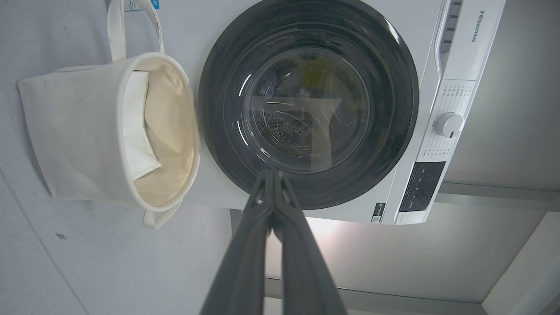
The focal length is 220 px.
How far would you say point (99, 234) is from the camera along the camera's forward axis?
508 millimetres

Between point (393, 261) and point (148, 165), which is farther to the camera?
point (393, 261)

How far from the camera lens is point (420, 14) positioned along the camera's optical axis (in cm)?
39.2

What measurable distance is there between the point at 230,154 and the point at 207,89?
164 mm

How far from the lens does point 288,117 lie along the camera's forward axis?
21.48 inches

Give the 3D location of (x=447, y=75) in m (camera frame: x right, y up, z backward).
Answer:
(0.346, 0.161, -0.433)

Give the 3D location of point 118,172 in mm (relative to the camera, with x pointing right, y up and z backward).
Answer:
(-250, -30, -327)

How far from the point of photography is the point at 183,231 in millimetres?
909

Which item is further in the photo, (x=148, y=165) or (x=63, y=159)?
(x=148, y=165)

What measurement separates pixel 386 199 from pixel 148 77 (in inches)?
26.03

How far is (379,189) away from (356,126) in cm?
17.9

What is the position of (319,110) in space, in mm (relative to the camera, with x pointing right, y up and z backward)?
(95, 104, -527)

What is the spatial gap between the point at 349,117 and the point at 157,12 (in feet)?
1.637

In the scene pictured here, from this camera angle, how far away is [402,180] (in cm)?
53.9

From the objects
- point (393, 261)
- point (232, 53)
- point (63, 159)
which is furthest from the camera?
point (393, 261)

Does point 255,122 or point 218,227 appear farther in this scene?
point 218,227

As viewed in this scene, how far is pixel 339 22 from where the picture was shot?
0.405 metres

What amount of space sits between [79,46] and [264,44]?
396 millimetres

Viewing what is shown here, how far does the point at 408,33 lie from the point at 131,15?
0.603 metres

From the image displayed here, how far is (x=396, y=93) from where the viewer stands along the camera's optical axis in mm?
443

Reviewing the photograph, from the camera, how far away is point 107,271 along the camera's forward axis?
53.7 cm

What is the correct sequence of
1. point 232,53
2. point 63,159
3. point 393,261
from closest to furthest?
point 63,159 < point 232,53 < point 393,261

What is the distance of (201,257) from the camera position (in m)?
1.089
